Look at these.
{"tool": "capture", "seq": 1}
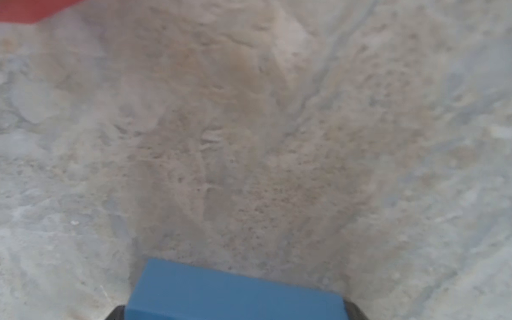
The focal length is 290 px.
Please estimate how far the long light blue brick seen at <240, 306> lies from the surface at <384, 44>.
The Euclidean distance from the long light blue brick seen at <240, 306> to the surface at <384, 44> measures 7.4 cm.
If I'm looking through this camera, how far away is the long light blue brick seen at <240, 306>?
Relative to the camera, the long light blue brick seen at <240, 306> sits at a depth of 8.2 cm.
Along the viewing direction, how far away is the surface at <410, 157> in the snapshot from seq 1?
Along the camera's viewing axis, the surface at <410, 157> in the snapshot from seq 1 is 8.1 cm out.
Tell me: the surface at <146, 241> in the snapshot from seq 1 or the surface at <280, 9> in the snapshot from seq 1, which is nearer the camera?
Of the surface at <146, 241> in the snapshot from seq 1 and the surface at <280, 9> in the snapshot from seq 1, the shallower in depth is the surface at <280, 9> in the snapshot from seq 1.
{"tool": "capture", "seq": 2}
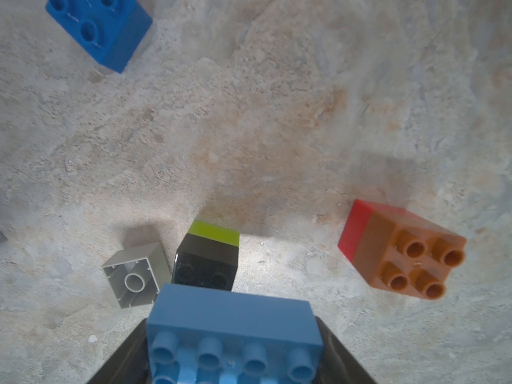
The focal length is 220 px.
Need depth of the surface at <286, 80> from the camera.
The camera is separated from the surface at <286, 80> by 12.6 cm.
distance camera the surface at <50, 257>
The depth of the surface at <50, 257> is 14.4 cm.
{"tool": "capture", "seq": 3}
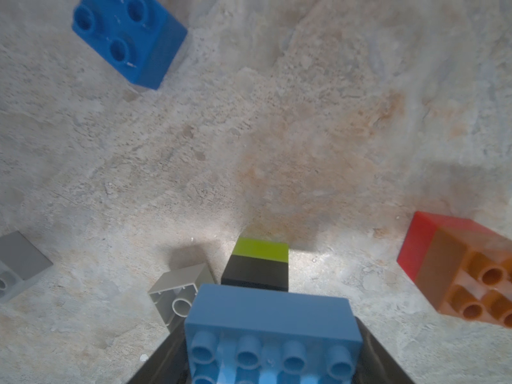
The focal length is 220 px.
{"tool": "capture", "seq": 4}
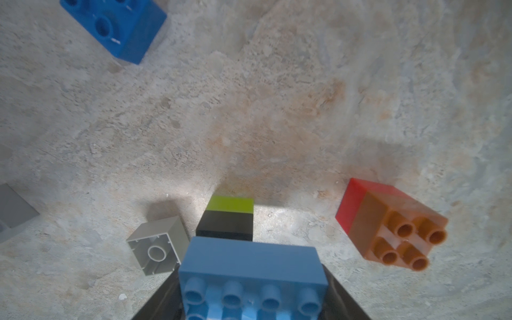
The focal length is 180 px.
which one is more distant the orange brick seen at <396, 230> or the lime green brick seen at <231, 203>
Comparing the lime green brick seen at <231, 203> and the orange brick seen at <396, 230>, the more distant object is the lime green brick.
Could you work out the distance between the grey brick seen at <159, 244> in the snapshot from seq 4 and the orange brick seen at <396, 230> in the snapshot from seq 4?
The actual distance between the grey brick seen at <159, 244> in the snapshot from seq 4 and the orange brick seen at <396, 230> in the snapshot from seq 4 is close to 14.8 cm.
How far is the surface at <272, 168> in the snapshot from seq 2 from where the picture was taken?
Relative to the camera, the surface at <272, 168> in the snapshot from seq 2 sits at a depth of 13.7 cm.
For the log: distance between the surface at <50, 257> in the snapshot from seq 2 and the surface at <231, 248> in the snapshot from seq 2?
The Euclidean distance from the surface at <50, 257> in the snapshot from seq 2 to the surface at <231, 248> in the snapshot from seq 2 measures 14.6 cm.
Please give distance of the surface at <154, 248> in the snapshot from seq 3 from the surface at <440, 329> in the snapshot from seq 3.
The Euclidean distance from the surface at <154, 248> in the snapshot from seq 3 to the surface at <440, 329> in the snapshot from seq 3 measures 20.1 cm.
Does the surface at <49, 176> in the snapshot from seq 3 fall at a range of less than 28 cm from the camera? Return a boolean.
true
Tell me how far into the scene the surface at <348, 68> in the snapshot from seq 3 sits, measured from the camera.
Measured from the camera, the surface at <348, 68> in the snapshot from seq 3 is 10.6 cm away.
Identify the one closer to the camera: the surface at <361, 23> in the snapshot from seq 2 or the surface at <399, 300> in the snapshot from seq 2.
Between the surface at <361, 23> in the snapshot from seq 2 and the surface at <399, 300> in the snapshot from seq 2, the one that comes first in depth is the surface at <361, 23> in the snapshot from seq 2.
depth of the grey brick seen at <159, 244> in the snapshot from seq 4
The z-distance from the camera to the grey brick seen at <159, 244> in the snapshot from seq 4 is 13.2 cm.
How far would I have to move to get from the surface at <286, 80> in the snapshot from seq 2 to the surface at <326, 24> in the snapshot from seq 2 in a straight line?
The distance from the surface at <286, 80> in the snapshot from seq 2 to the surface at <326, 24> in the snapshot from seq 2 is 3.0 cm.
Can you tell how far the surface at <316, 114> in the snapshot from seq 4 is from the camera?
The photo places the surface at <316, 114> in the snapshot from seq 4 at a depth of 11.7 cm.
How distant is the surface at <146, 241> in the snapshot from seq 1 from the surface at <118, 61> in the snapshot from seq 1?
In the real scene, the surface at <118, 61> in the snapshot from seq 1 and the surface at <146, 241> in the snapshot from seq 1 are separated by 5.3 cm, point to point.
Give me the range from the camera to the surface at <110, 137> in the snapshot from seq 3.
Measured from the camera, the surface at <110, 137> in the snapshot from seq 3 is 13.4 cm away.
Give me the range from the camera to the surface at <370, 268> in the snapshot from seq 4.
The surface at <370, 268> in the snapshot from seq 4 sits 15.2 cm from the camera.
